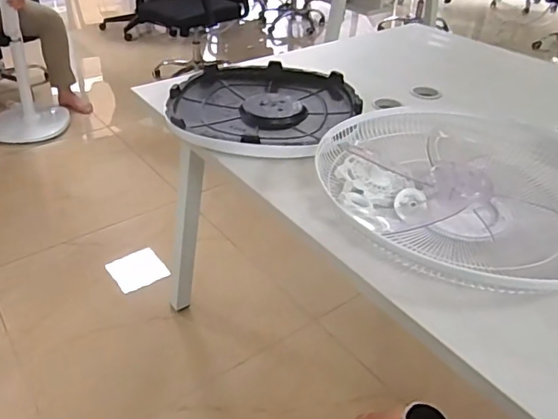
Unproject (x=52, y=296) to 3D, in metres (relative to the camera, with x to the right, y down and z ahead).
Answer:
(-0.795, 0.302, 1.739)

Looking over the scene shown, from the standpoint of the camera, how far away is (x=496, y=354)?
61.0 cm

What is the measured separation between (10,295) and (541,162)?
1614mm

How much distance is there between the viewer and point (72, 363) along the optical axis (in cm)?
152.2

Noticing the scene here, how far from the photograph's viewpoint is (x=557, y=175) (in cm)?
91.7

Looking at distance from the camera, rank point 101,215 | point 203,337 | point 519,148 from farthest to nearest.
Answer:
point 101,215
point 203,337
point 519,148

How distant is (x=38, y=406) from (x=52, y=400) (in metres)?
0.041

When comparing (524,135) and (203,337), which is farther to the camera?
(203,337)

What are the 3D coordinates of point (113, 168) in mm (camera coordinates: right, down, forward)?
(-847, -210, 2513)

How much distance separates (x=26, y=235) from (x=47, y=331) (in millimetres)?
631

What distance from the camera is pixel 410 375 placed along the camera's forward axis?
142.2cm

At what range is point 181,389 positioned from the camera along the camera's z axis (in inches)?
58.45

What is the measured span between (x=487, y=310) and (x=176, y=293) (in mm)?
1223

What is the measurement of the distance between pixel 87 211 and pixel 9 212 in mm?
341

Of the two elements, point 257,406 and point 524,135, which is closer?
point 524,135

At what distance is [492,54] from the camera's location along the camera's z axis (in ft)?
5.341

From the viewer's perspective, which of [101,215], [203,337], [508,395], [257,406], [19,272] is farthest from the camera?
[101,215]

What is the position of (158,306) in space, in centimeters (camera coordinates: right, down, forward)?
(-41.0, 32.3, 170.6)

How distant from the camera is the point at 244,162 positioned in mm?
917

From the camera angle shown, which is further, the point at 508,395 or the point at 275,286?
the point at 275,286

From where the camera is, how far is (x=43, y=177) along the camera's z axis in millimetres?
2428

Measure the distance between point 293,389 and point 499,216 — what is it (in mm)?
800

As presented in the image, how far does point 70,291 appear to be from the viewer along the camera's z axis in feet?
5.816
